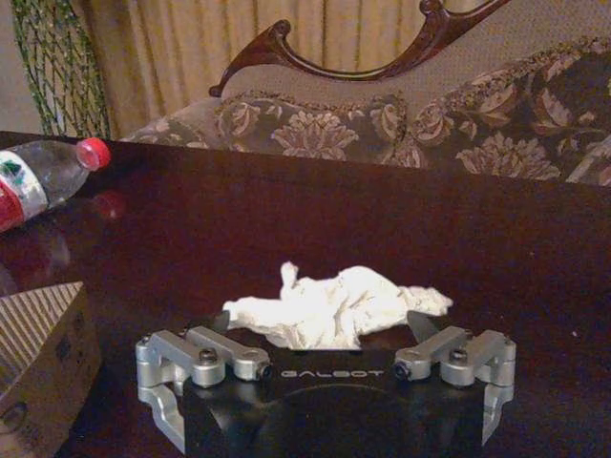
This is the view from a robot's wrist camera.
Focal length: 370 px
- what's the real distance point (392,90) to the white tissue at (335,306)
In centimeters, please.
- About 134.1 centimeters.
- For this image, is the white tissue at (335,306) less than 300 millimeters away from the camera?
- yes
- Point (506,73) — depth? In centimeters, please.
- Around 115.9 centimeters.
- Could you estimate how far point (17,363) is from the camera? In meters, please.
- Its depth is about 0.160 meters.
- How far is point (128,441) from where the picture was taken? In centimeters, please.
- Somewhere near 17.8 centimeters.
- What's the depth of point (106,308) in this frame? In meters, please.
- It's 0.253 meters away.
